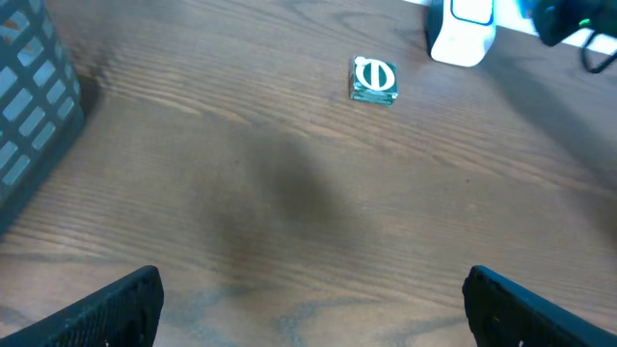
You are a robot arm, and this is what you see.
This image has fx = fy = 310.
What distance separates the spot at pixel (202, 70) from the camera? 40.8 cm.
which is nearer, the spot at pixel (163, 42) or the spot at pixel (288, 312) The spot at pixel (288, 312).
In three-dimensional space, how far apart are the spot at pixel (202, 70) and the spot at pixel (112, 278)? 26.5 cm.
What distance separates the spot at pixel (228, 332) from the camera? 28.1 cm.
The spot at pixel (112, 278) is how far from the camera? 28.2 cm.
